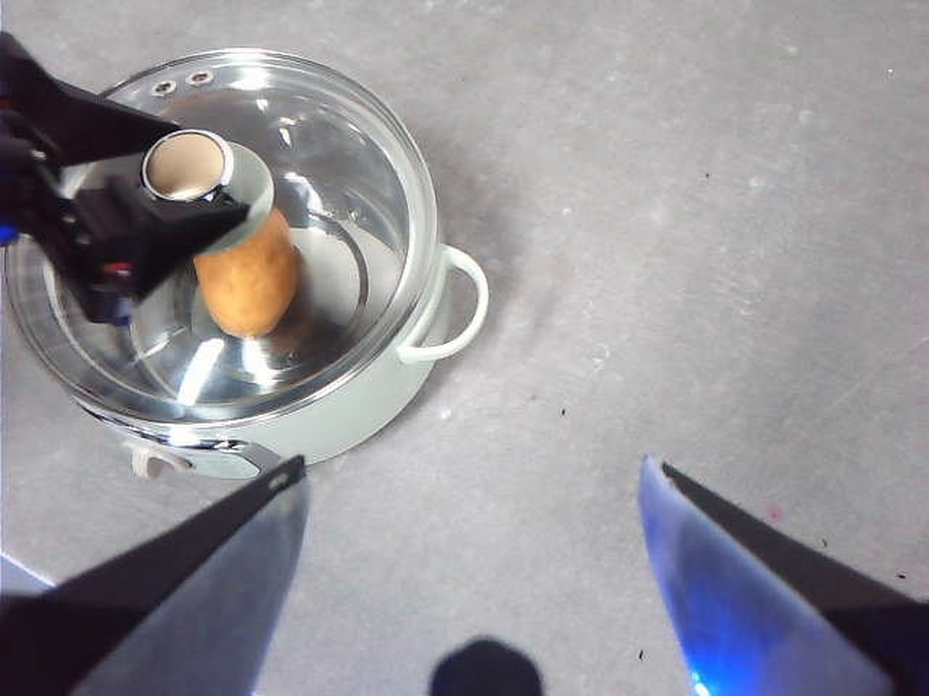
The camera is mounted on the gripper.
- approach-axis distance from the fingertips to the potato at pixel <248, 277>: 11 inches
- left or right from the jaws to the potato at pixel <248, 277>: Left
